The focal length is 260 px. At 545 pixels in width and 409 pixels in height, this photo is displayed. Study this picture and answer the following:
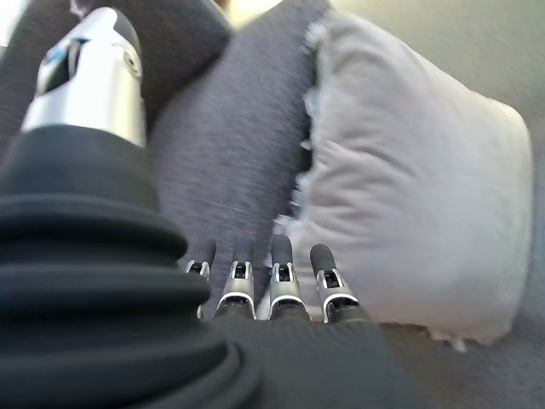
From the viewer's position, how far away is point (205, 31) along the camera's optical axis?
473 mm

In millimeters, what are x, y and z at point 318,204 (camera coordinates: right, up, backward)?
(74, -15, -301)

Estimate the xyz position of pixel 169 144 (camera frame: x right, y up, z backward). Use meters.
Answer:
(-0.175, 0.096, -0.553)

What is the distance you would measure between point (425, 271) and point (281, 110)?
0.810 ft

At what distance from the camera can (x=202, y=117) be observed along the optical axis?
458 millimetres

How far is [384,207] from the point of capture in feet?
0.90

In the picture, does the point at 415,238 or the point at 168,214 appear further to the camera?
the point at 168,214

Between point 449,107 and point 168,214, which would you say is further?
point 168,214

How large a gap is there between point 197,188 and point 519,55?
58.1cm

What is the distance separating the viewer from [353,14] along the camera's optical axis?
325 mm

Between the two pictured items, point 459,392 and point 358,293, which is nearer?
point 358,293

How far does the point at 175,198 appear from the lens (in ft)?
1.50

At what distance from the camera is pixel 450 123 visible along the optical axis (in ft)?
0.95

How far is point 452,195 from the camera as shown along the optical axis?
0.927ft

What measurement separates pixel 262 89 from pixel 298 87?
4.9 centimetres

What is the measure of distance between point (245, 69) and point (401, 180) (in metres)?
0.27

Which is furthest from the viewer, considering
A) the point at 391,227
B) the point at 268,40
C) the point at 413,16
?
the point at 413,16

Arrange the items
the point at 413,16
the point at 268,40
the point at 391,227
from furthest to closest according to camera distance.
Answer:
the point at 413,16, the point at 268,40, the point at 391,227

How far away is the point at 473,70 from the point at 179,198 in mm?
583

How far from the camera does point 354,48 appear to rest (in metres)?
0.31

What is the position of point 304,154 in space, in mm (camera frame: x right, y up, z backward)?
(68, 48, -352)

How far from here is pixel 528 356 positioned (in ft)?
1.20

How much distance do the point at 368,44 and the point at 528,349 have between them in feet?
1.51
